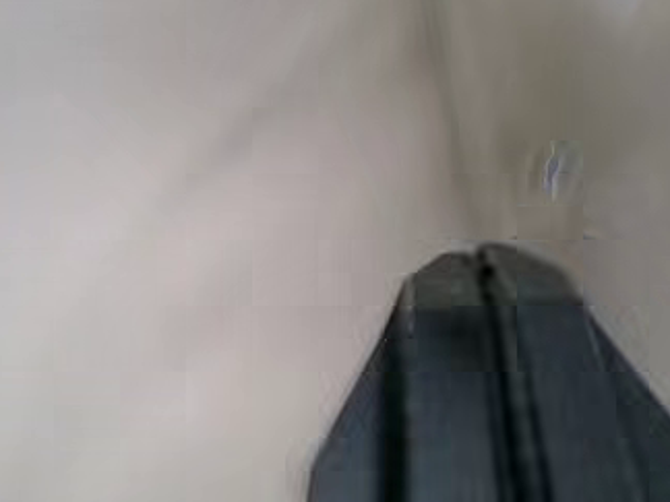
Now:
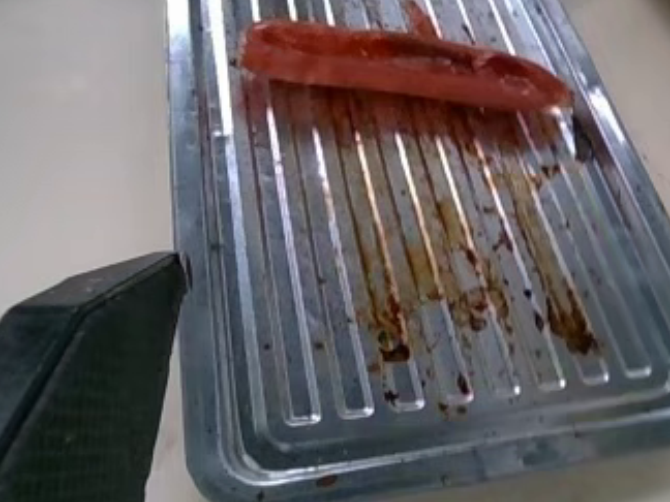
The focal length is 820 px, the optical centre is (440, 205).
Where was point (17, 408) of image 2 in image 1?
on the gripper
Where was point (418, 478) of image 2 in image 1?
hidden
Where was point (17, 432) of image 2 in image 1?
on the gripper
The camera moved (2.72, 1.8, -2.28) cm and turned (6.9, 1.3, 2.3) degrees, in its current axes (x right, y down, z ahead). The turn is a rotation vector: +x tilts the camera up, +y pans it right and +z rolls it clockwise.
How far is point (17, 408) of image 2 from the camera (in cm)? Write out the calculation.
Same point in image 1: it moves with the camera, so can't triangulate
Depth ≈ 6.3 cm
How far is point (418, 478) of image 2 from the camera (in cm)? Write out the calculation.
Same point in image 1: hidden, so can't triangulate
Depth ≈ 18.4 cm
